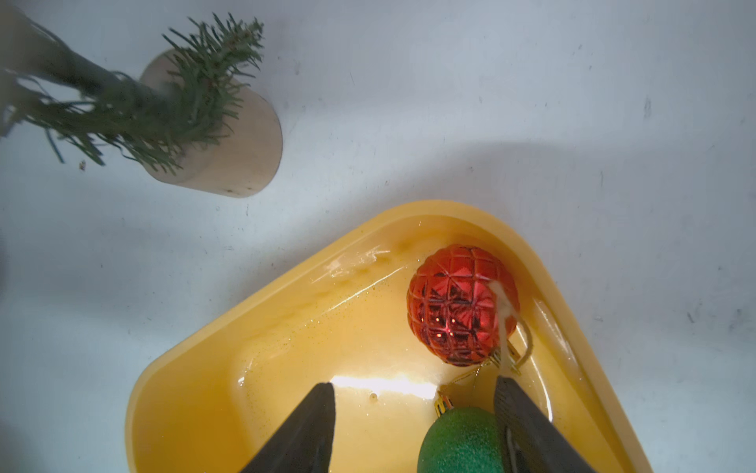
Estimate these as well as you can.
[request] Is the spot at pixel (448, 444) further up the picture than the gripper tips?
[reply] No.
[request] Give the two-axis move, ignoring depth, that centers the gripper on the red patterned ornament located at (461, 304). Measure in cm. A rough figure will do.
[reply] Approximately 3 centimeters to the right and 1 centimeter up.
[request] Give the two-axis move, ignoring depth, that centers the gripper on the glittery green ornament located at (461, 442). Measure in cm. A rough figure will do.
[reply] Approximately 3 centimeters to the right and 5 centimeters down.
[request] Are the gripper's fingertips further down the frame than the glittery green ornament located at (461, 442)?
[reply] No.
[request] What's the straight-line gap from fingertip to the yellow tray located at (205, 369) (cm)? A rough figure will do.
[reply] The yellow tray located at (205, 369) is 15 centimeters away.
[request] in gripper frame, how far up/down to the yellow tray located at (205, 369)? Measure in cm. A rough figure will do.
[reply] In the gripper's own frame, the vertical correction needed to align with the yellow tray located at (205, 369) is 6 centimeters down.
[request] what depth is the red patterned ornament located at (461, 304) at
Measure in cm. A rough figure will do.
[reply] The red patterned ornament located at (461, 304) sits about 12 centimeters away.
